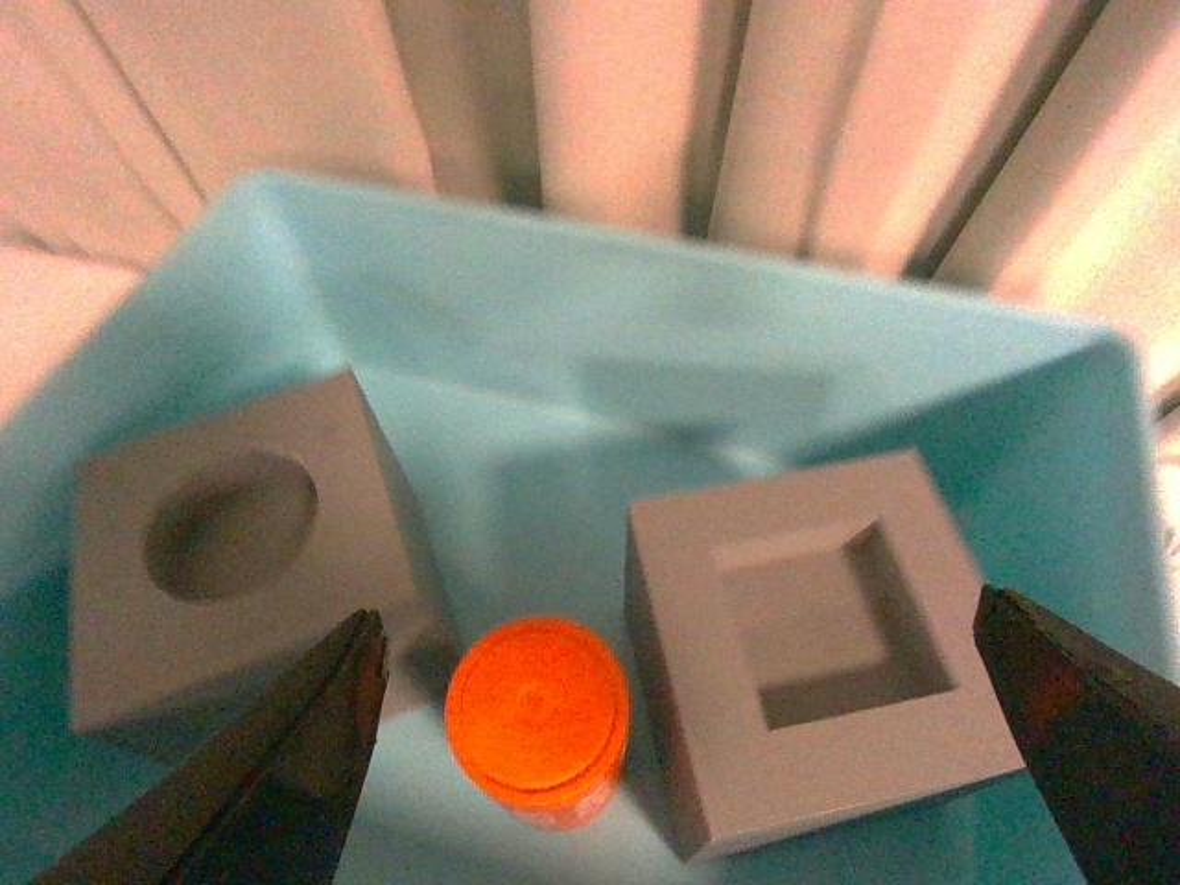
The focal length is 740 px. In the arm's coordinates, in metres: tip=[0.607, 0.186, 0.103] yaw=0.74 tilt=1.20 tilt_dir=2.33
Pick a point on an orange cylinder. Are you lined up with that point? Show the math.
Orange cylinder: at (537, 718)
Spot straight below the gripper: (630, 855)
Error right in the image ≈ -0.024 m
Error up in the image ≈ 0.015 m
Image right, in the arm's axes = (cos(yaw), sin(yaw)) = (cos(0.74), sin(0.74)) = (0.738, 0.674)
Image up, in the arm's axes = (-sin(yaw), cos(yaw)) = (-0.674, 0.738)
Move = error right · image right + error up · image up = -0.024 · (0.738, 0.674) + 0.015 · (-0.674, 0.738) = (-0.028, -0.005) m
Target = tip + move = (0.607, 0.186) + (-0.028, -0.005) = (0.579, 0.181) m
Distance to move = √((-0.028)² + (-0.005)²) = 0.028 m
Lined up (within 0.02 m)? 0.028 ≥ 0.02, so no
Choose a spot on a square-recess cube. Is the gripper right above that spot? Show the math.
Square-recess cube: at (815, 635)
Spot straight below the gripper: (630, 855)
Error right in the image ≈ 0.049 m
Error up in the image ≈ 0.039 m
Image right, in the arm's axes = (cos(yaw), sin(yaw)) = (cos(0.74), sin(0.74)) = (0.738, 0.674)
Image up, in the arm's axes = (-sin(yaw), cos(yaw)) = (-0.674, 0.738)
Move = error right · image right + error up · image up = 0.049 · (0.738, 0.674) + 0.039 · (-0.674, 0.738) = (0.010, 0.062) m
Target = tip + move = (0.607, 0.186) + (0.010, 0.062) = (0.617, 0.248) m
Distance to move = √(0.010² + 0.062²) = 0.063 m
Lined up (within 0.02 m)? 0.063 ≥ 0.02, so no
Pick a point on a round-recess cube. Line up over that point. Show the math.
Round-recess cube: at (229, 544)
Spot straight below the gripper: (630, 855)
Error right in the image ≈ -0.120 m
Error up in the image ≈ 0.069 m
Image right, in the arm's axes = (cos(yaw), sin(yaw)) = (cos(0.74), sin(0.74)) = (0.738, 0.674)
Image up, in the arm's axes = (-sin(yaw), cos(yaw)) = (-0.674, 0.738)
Move = error right · image right + error up · image up = -0.120 · (0.738, 0.674) + 0.069 · (-0.674, 0.738) = (-0.135, -0.030) m
Target = tip + move = (0.607, 0.186) + (-0.135, -0.030) = (0.472, 0.156) m
Distance to move = √((-0.135)² + (-0.030)²) = 0.138 m
Lined up to begin with (within 0.02 m)? 0.138 ≥ 0.02, so no
